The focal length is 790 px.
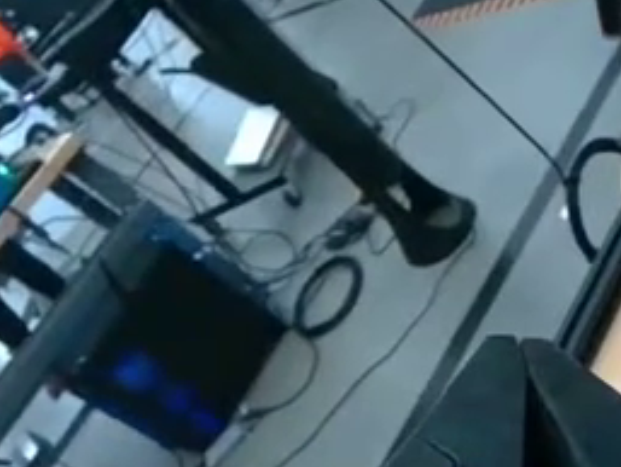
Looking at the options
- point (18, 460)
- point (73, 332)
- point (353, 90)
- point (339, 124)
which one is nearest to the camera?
point (339, 124)

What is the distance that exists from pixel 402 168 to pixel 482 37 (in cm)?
93.7

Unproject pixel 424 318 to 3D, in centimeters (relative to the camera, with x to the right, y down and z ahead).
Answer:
(30.1, 22.1, 203.8)

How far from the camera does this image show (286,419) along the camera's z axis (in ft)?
7.288

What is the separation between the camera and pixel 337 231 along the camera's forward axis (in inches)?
105.41

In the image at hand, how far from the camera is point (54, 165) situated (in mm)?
2425

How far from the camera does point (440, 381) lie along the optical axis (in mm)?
1827

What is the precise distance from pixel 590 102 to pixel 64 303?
1560 millimetres

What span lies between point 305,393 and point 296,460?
0.222m

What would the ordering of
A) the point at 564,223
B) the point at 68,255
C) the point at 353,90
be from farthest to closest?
the point at 353,90 > the point at 68,255 > the point at 564,223

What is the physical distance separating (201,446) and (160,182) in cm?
137.7

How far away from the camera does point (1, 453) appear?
2868 millimetres

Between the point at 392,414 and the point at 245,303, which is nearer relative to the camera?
the point at 392,414

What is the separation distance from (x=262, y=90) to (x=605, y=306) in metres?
1.600

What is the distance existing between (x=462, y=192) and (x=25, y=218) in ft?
4.155

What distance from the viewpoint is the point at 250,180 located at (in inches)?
127.36

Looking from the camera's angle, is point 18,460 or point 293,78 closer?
point 293,78

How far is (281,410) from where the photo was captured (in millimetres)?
2278

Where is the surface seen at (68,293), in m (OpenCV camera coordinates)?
(-0.655, 0.169, 2.328)

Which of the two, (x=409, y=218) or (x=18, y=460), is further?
(x=18, y=460)

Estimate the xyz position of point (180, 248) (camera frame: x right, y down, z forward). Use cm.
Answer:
(-36.9, 4.3, 240.8)

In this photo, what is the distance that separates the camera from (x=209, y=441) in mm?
2424

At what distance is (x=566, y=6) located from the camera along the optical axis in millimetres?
2519
